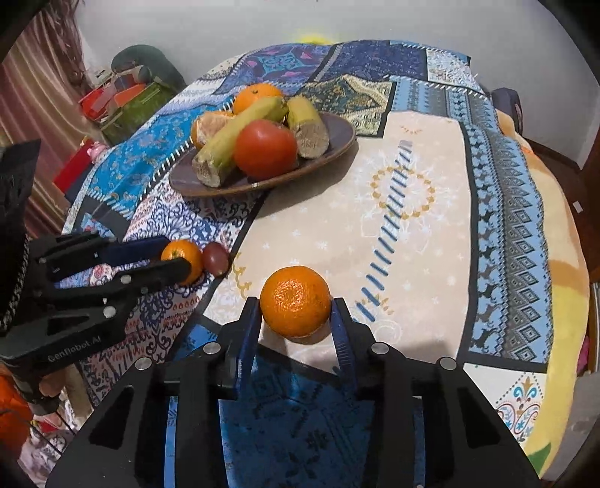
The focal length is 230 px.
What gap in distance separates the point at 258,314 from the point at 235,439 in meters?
0.08

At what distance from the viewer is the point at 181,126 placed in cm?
31.8

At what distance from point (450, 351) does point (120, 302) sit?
0.18 meters

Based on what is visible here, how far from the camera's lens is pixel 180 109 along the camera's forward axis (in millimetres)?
398

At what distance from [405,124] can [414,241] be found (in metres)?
0.15

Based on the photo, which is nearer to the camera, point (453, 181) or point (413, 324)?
point (413, 324)

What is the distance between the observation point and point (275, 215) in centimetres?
17.7

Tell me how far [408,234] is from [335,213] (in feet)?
0.18

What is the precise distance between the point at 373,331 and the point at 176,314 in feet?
0.44

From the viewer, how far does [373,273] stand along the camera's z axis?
5.53 inches

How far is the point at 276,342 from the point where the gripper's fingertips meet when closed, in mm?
22

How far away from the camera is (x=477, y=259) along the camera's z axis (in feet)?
0.40

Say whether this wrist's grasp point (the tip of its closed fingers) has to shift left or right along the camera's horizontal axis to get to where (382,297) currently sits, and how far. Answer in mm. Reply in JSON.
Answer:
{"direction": "right", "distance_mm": 53}

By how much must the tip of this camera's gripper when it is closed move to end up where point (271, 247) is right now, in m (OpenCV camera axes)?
(-0.016, -0.037, 0.034)

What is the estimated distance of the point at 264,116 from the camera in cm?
19.0

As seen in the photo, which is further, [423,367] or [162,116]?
[162,116]

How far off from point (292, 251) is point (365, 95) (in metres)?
0.27

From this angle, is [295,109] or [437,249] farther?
[295,109]

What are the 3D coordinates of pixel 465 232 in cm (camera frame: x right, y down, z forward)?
(12.5, -1.2, 13.4)

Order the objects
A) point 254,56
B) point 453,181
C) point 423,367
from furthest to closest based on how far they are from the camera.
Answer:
point 254,56 > point 453,181 > point 423,367

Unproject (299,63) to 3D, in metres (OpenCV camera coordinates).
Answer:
(0.014, -0.400, 0.383)

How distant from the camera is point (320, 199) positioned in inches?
6.90

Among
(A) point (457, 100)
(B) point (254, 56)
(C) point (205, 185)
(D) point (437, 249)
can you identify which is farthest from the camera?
(B) point (254, 56)

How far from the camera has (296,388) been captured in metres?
0.11

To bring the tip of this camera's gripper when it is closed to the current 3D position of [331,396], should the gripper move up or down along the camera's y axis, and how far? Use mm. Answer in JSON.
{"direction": "down", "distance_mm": 45}

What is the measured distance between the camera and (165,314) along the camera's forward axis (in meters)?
0.15

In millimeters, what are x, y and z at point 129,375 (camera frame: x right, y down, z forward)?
(-54, 42, 54)
